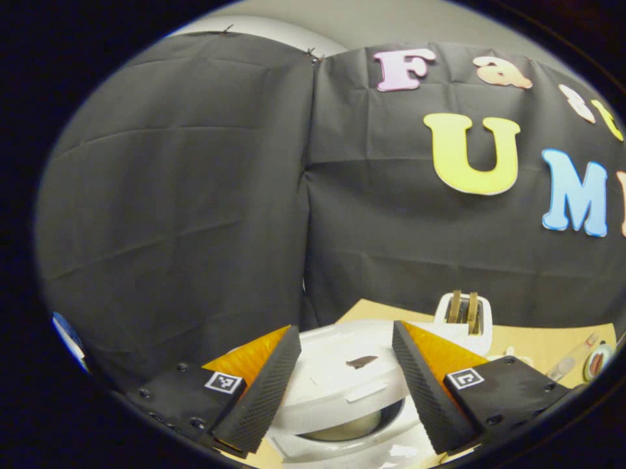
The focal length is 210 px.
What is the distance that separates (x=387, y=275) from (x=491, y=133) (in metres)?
0.746

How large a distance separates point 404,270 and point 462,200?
368mm

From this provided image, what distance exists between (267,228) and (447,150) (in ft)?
2.561

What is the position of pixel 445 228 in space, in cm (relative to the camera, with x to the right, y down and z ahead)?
(44.5, -2.5, 60.1)

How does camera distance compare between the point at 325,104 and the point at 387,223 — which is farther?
the point at 325,104

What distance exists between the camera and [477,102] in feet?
1.388

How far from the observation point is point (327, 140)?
86.0 centimetres

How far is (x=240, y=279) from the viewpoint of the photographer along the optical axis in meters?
0.811

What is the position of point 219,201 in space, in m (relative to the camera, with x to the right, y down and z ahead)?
(-0.349, -0.136, 0.710)

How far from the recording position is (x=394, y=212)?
2.333ft

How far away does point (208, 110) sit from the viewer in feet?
1.888

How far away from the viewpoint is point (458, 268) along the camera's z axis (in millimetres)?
595

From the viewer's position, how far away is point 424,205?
63.5cm

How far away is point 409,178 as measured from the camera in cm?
65.6

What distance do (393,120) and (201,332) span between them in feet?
4.068

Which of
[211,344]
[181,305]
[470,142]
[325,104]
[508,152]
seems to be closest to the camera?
[508,152]

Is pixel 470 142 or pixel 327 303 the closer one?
pixel 470 142
